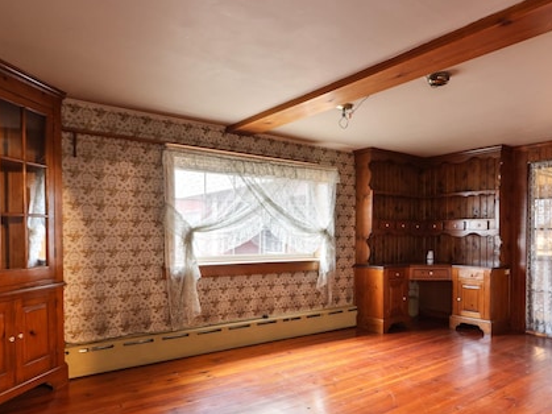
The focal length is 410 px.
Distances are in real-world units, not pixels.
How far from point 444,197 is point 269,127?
2.98 metres

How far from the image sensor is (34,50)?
268cm

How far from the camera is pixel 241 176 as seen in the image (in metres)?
4.40

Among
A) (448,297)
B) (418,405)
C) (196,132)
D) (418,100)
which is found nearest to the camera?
(418,405)

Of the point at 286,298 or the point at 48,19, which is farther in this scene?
the point at 286,298

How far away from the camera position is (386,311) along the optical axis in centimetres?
487

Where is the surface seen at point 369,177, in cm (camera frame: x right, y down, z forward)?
(121, -37, 516)

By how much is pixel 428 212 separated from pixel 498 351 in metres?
2.35

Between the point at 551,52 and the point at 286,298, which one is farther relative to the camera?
the point at 286,298

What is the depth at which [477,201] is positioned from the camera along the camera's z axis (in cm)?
528

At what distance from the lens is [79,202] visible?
143 inches

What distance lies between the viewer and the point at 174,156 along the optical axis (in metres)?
4.00

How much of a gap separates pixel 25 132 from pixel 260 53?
1.79 m

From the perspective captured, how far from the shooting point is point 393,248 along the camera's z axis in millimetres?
5572

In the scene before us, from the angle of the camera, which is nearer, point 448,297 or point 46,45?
point 46,45

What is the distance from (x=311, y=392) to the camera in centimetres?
300

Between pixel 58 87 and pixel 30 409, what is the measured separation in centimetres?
232

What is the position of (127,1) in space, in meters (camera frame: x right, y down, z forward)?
(-0.68, -0.95, 2.05)

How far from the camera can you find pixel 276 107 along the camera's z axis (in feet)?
11.7

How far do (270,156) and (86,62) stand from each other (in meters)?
2.21

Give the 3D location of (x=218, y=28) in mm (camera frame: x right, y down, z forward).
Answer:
(-293, -930, 2255)

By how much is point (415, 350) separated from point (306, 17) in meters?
3.36

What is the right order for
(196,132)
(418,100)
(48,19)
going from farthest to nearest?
(196,132), (418,100), (48,19)
